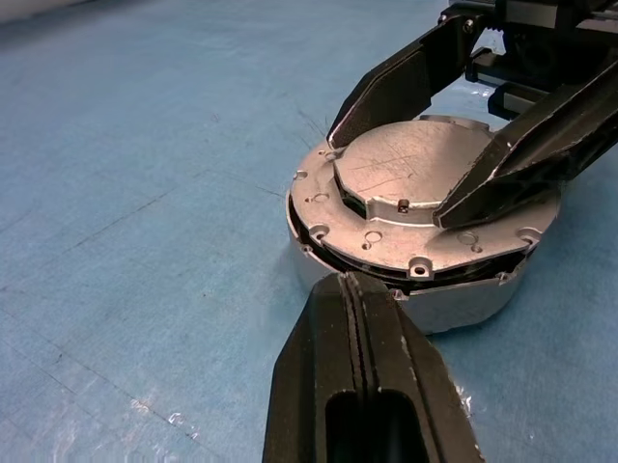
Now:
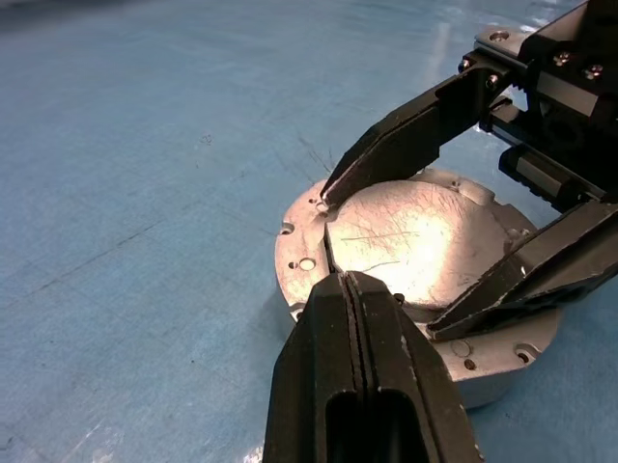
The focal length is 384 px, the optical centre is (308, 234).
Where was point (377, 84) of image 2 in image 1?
[372, 58]
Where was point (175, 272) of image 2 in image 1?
[188, 227]
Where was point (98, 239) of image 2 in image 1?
[121, 205]
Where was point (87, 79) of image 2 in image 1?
[105, 74]
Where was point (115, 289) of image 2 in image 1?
[137, 243]
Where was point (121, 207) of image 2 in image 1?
[140, 179]
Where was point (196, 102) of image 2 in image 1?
[203, 87]
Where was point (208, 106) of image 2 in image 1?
[214, 89]
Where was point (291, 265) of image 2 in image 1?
moved
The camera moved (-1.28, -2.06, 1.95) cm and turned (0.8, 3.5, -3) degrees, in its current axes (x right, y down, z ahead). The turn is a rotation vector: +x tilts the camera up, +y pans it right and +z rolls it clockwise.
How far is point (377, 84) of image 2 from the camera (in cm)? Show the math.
Match in image 1: (372, 58)
Lens distortion: small
Without the rotation = (372, 58) rotated by (-0.8, -3.5, 3) degrees = (357, 69)
Shift in x = 357 − 377 = -20 px
Pixels from centre = 357 − 308 = 49 px
Depth = (focal length × move right − pixels from centre × move ahead) / shift = (384 × (-1.28) − 49 × 1.95) / (-20) = (-491.52 − 95.55) / (-20) = -587.07 / (-20) = 29.4 cm
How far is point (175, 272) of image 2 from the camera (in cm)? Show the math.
Match in image 1: (188, 227)
Lens distortion: small
Without the rotation = (188, 227) rotated by (-0.8, -3.5, 3) degrees = (162, 225)
Shift in y = 225 − 272 = -47 px
Pixels from centre = 225 − 234 = -9 px
Depth = (focal length × move down − pixels from centre × move ahead) / shift = (384 × (-2.06) − (-9) × 1.95) / (-47) = (-791.04 − (-17.55)) / (-47) = -773.49 / (-47) = 16.5 cm
